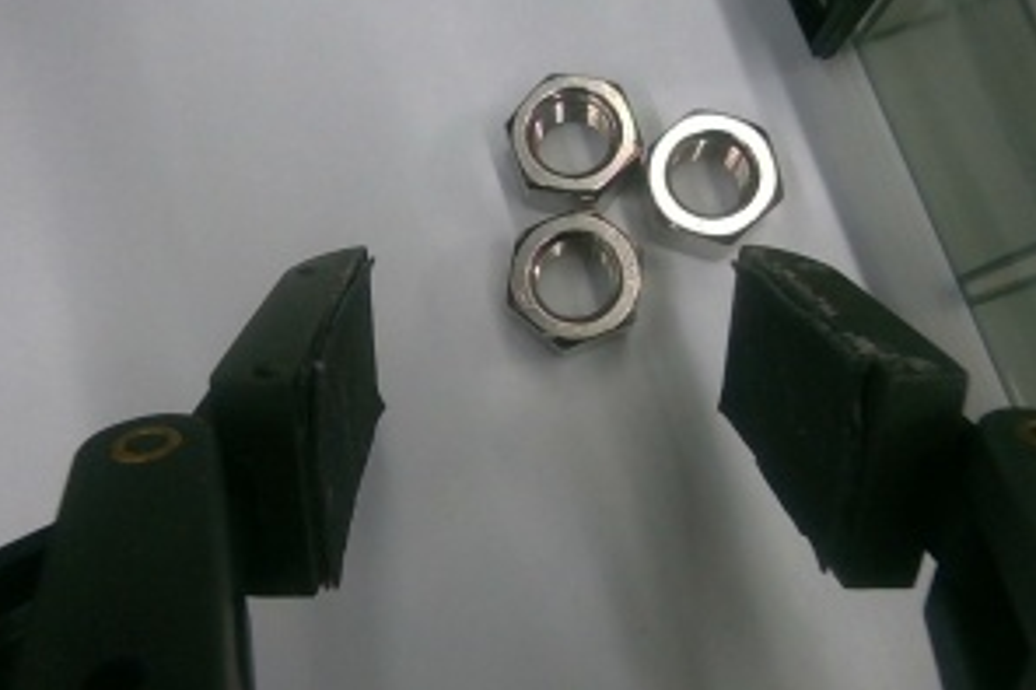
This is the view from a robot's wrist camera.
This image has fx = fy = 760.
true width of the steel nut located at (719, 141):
2.0 cm
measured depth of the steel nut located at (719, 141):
12.5 cm
